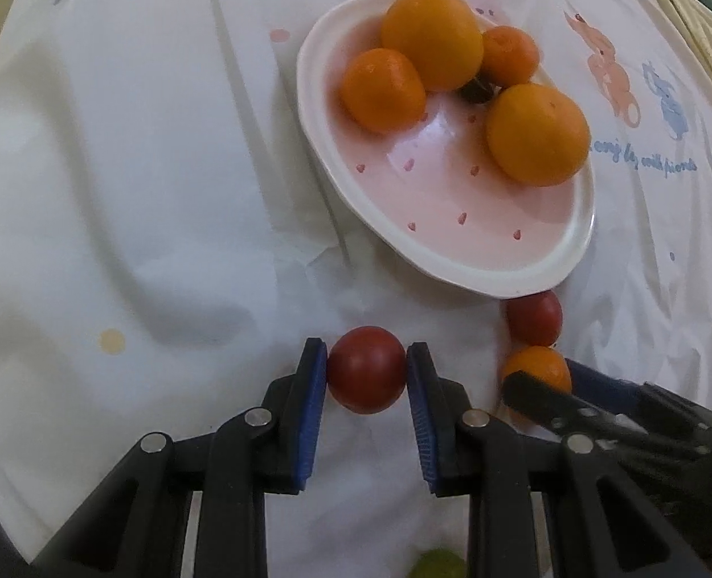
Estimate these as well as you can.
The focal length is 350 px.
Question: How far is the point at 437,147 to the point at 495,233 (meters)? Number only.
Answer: 0.058

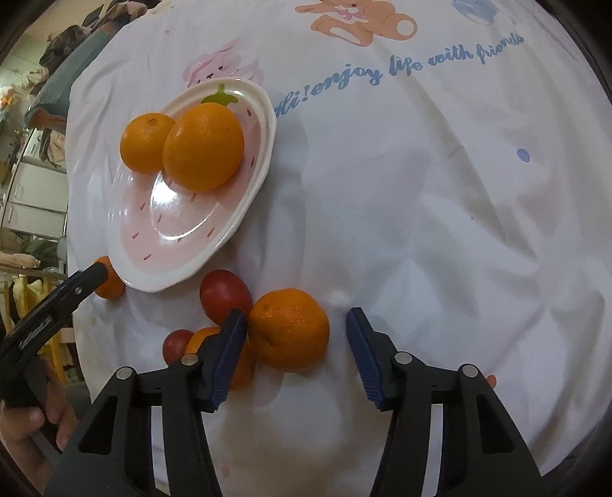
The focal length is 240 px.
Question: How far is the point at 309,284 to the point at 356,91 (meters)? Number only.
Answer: 0.128

